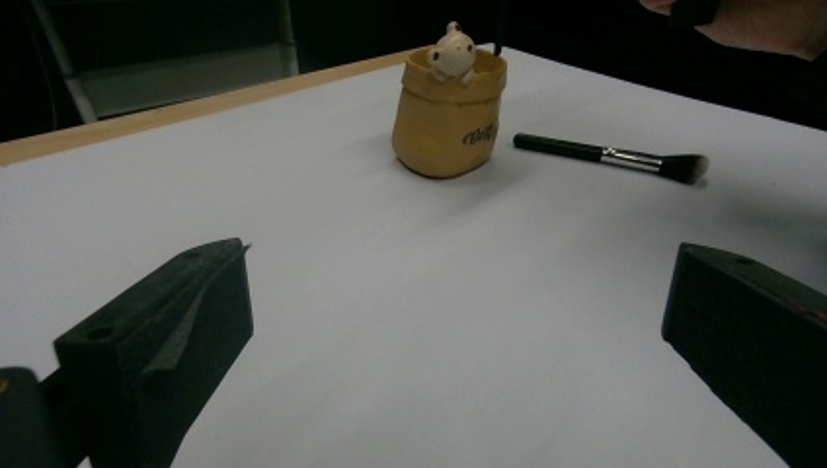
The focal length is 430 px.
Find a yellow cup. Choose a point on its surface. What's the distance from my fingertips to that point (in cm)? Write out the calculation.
Where the fingertips would meet: at (450, 262), depth ≈ 11.4 cm
Yellow cup: at (445, 125), depth ≈ 29.6 cm
Forward = object depth - fingertip depth = 29.6 - 11.4 = 18.2 cm
Right of the fingertips ≈ 1.2 cm
Down from the fingertips ≈ -8.4 cm
Distance = √(forward² + right² + down²) = √(18.2² + 1.2² + (-8.4)²) = 20.1 cm
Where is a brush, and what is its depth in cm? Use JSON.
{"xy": [681, 168], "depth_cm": 32.9}
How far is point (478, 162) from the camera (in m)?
0.331
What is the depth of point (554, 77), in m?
0.533
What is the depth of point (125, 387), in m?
0.056
